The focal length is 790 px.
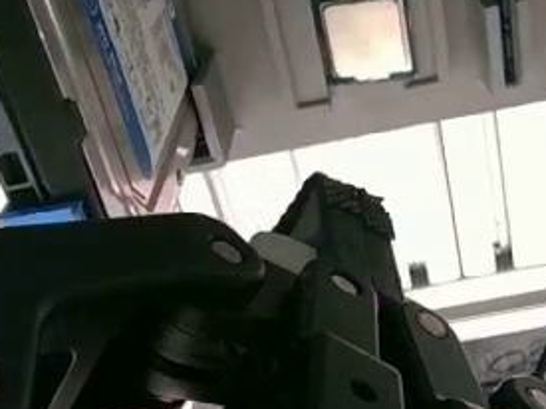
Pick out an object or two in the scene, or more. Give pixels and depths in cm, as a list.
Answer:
- disk [122, 26]: 22.1 cm

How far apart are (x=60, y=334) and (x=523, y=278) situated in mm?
313

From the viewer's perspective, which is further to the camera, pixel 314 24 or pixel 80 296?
pixel 314 24

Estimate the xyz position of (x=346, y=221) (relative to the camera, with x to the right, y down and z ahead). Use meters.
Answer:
(0.014, 0.003, 0.151)

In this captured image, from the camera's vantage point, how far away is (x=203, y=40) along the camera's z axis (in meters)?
0.313

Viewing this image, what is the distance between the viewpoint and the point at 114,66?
207 millimetres

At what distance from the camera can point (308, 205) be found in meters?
0.156

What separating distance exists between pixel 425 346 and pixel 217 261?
0.035 m

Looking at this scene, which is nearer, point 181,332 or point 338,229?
point 181,332

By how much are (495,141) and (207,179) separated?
0.126 meters

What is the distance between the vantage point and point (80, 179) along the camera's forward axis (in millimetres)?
180

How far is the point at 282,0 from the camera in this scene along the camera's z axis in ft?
0.984

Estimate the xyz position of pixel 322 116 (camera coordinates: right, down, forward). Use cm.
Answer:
(2.0, -3.6, 32.6)

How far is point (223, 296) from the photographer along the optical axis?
4.21 inches

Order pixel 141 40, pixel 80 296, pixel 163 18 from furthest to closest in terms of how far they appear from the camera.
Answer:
pixel 163 18 > pixel 141 40 > pixel 80 296

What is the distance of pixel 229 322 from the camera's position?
108mm

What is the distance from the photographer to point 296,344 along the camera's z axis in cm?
10.1

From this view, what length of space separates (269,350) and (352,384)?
1.9 cm
